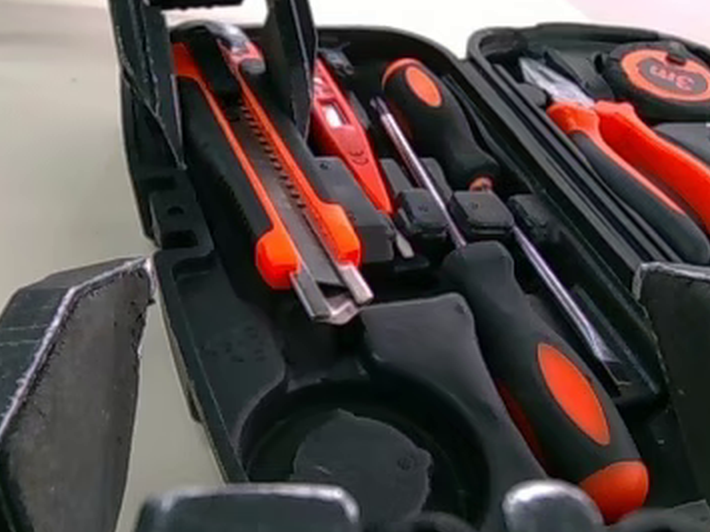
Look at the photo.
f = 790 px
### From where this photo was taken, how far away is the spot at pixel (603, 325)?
~241 mm.

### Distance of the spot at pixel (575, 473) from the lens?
~188 mm.

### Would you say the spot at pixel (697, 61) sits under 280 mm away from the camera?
No.

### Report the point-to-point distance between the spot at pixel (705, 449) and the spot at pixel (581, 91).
~283 mm.

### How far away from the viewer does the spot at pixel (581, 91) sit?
~348 mm.

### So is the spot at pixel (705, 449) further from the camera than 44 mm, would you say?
Yes.

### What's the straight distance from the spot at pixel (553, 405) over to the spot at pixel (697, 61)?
~259 mm.

